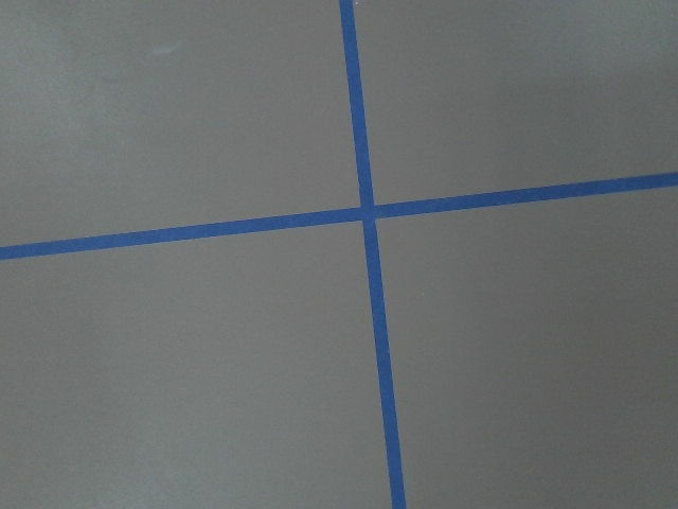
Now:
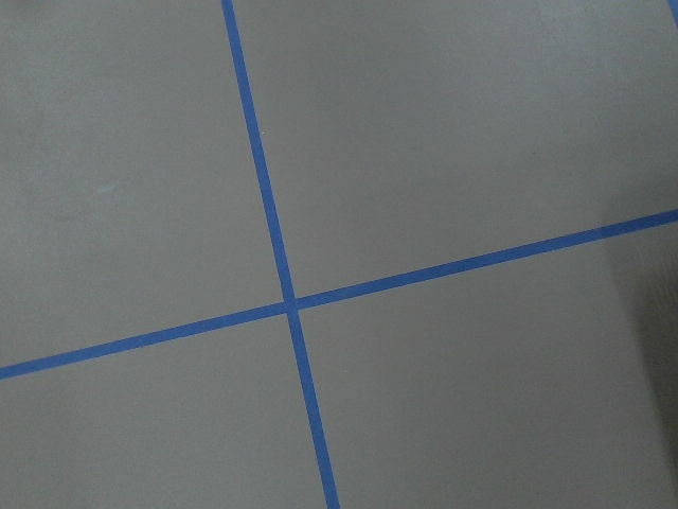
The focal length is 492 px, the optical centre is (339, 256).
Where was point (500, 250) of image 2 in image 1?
[620, 178]
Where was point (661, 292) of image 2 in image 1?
out of view
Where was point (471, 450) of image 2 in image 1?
[552, 395]
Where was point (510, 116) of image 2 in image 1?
[657, 17]
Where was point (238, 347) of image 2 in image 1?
[304, 252]
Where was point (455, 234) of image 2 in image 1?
[570, 153]
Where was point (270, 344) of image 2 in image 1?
[340, 253]
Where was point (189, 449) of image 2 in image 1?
[238, 356]
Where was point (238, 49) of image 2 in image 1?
out of view
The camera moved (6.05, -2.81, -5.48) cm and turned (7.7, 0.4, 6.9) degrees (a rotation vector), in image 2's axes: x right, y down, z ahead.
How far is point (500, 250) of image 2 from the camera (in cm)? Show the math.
In image 1: (620, 178)
Lens distortion: small
Corrected for the turn = (620, 178) rotated by (-7.7, -0.4, -6.9) degrees = (604, 213)
Parallax in x = 604 − 500 = 104 px
Pixels from centre = 604 − 339 = 265 px
Depth = (focal length × move right − pixels from centre × move ahead) / parallax = (492 × 6.05 − 265 × (-5.48)) / 104 = (2976.6 − (-1452.2)) / 104 = 4428.8 / 104 = 42.6 cm
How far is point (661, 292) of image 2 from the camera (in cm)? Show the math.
In image 1: out of view, so can't triangulate
Depth by eye ≈ 41.1 cm
